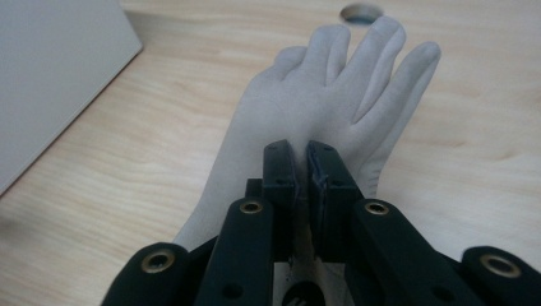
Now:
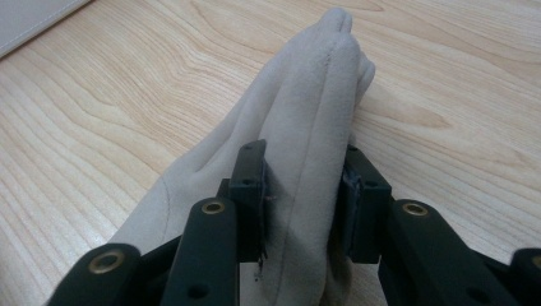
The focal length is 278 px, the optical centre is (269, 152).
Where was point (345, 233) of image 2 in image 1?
on the gripper
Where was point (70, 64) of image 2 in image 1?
[102, 144]
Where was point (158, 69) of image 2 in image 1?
[172, 131]
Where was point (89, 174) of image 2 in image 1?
[153, 208]
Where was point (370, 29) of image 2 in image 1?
hidden
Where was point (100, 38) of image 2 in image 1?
[116, 121]
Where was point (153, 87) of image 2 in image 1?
[173, 143]
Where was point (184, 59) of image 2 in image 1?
[187, 121]
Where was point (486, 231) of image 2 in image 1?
[389, 167]
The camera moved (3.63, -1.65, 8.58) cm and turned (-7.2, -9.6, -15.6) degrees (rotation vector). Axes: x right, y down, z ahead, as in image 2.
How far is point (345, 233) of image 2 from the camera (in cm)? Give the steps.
Same point in image 1: it moves with the camera, so can't triangulate
Depth: about 8.0 cm
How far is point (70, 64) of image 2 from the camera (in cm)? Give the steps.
Same point in image 1: (102, 144)
Lens distortion: small
Without the rotation = (102, 144) rotated by (7.2, 9.6, 15.6) degrees = (169, 75)
Parallax in x = 169 - 70 = 99 px
Pixels from centre = 169 - 269 = -100 px
Depth = (focal length * move right - pixels from centre * move ahead) / parallax = (278 * 3.63 - (-100) * 8.58) / 99 = (1009.14 - (-858)) / 99 = 1867.14 / 99 = 18.9 cm
